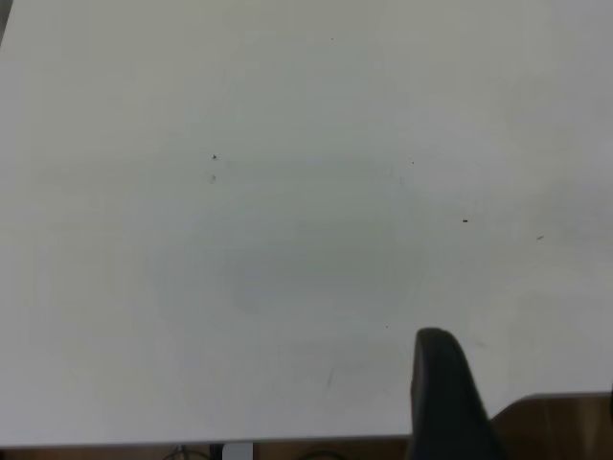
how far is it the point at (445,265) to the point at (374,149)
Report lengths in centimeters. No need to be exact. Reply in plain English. Straight line: 12 centimeters.
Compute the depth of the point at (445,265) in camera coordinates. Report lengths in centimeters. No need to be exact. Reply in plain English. Around 45 centimeters.
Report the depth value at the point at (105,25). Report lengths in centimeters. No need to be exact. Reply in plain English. Its depth is about 56 centimeters.
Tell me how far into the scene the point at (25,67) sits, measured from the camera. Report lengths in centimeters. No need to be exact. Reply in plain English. That's 54 centimeters.
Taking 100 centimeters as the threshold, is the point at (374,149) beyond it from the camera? No.
